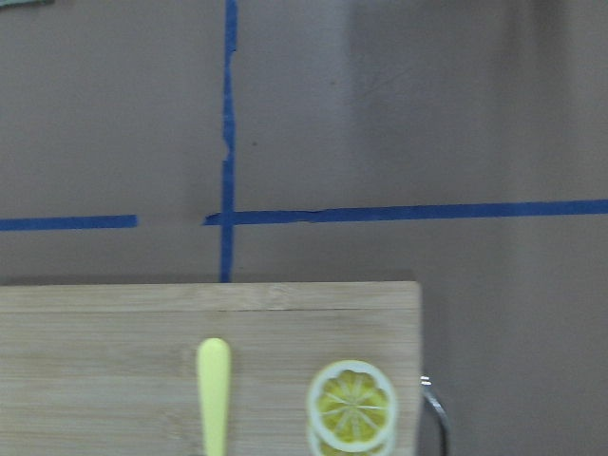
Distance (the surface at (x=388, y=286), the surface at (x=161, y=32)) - 27 centimeters
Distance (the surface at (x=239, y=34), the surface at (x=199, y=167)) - 11 centimeters
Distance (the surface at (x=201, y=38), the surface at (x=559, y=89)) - 27 centimeters
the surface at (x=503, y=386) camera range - 30 centimeters
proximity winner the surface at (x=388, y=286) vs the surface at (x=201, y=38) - The surface at (x=388, y=286)
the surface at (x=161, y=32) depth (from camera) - 35 centimeters
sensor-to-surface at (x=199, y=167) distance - 34 centimeters
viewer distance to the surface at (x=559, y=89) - 32 centimeters
